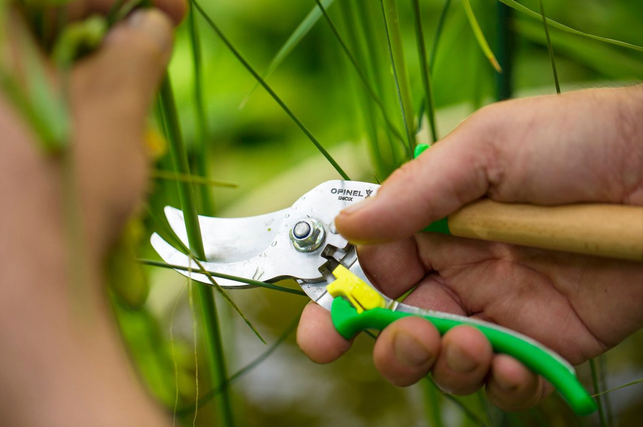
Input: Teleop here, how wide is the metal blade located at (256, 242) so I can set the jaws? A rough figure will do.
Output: 3 centimeters
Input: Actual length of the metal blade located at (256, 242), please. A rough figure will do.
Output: 10 centimeters
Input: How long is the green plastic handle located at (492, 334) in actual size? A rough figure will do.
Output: 10 centimeters
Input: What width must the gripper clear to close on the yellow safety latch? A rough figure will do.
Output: 1 centimeter
